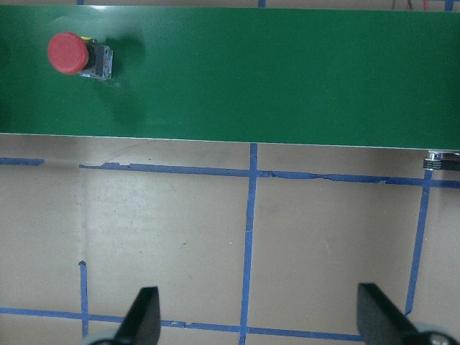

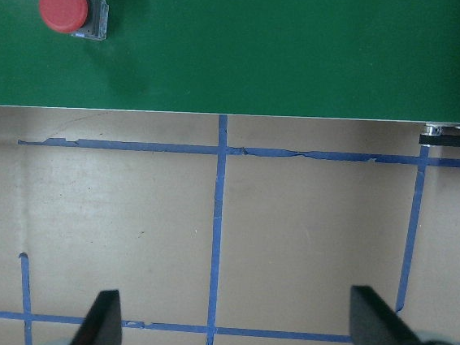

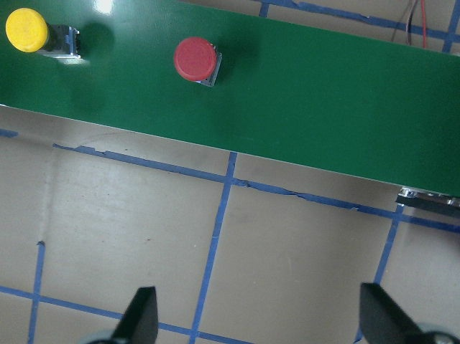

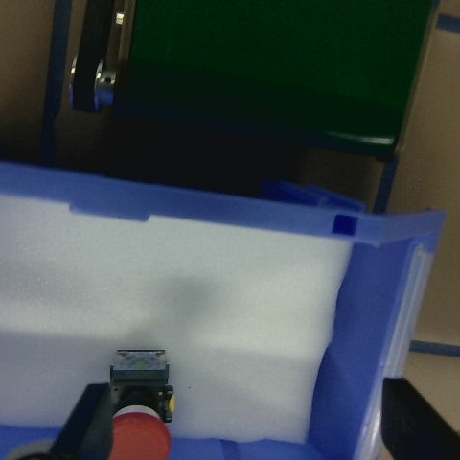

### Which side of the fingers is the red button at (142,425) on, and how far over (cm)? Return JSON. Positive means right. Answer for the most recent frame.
{"right_cm": -5.0}

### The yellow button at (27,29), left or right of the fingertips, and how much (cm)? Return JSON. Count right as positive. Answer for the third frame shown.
{"right_cm": -20.1}

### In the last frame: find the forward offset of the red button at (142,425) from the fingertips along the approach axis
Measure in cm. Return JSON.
{"value_cm": 8.1}

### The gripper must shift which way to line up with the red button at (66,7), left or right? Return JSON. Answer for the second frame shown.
{"value": "left"}

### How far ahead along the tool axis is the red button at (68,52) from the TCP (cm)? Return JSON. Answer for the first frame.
{"value_cm": 18.8}

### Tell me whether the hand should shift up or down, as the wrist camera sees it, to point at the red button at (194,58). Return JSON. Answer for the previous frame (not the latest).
{"value": "up"}

